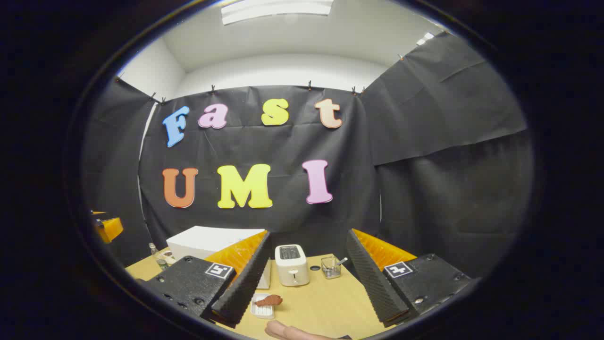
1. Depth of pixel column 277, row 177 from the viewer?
94.4 centimeters
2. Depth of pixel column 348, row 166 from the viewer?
102.1 centimeters
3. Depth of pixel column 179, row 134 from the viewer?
81.0 centimeters
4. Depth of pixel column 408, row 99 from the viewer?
63.2 centimeters
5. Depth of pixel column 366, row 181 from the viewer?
99.7 centimeters
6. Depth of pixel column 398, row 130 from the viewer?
76.2 centimeters
